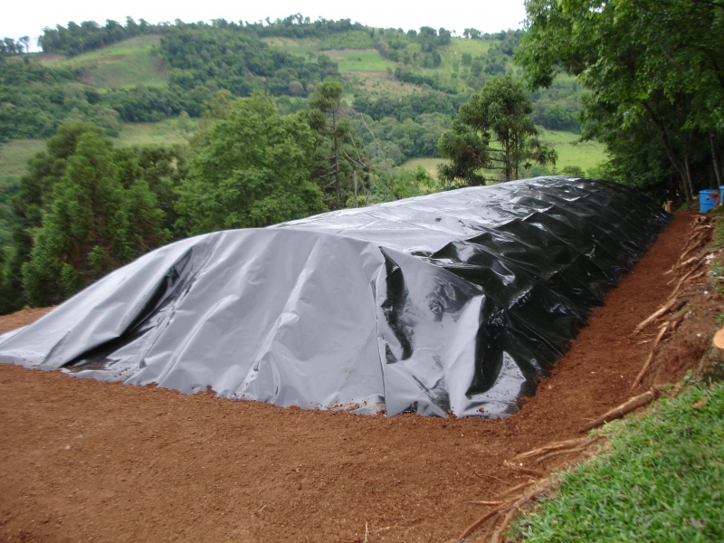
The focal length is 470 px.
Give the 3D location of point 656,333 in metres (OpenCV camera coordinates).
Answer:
(2.88, 0.61, 4.59)

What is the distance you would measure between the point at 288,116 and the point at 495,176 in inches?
546

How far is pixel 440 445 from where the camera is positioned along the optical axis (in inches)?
122

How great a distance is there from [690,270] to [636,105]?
3.92 meters

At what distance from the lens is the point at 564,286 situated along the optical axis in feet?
19.0

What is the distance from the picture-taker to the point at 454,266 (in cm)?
463

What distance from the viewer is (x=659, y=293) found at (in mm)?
6180

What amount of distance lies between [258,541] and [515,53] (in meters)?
13.6

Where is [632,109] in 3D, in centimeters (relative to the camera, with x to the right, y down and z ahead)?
(513, -307, 891)

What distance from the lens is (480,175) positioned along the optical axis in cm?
2442

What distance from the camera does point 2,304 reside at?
22.7 meters

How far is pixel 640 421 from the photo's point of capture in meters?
2.55

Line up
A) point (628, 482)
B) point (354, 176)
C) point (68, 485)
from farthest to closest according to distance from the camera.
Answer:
point (354, 176) > point (68, 485) > point (628, 482)

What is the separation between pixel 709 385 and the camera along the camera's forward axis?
2.65 metres

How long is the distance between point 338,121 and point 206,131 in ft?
32.2

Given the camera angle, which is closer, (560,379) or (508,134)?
(560,379)

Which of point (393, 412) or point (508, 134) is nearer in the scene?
point (393, 412)

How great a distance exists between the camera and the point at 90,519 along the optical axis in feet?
8.54

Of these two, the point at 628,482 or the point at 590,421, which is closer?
the point at 628,482

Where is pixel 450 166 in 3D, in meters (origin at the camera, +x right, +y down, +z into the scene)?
(4.57, -5.41, 24.30)

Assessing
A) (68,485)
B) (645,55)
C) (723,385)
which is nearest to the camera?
(723,385)

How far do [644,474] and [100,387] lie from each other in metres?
4.34

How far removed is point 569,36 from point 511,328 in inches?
357
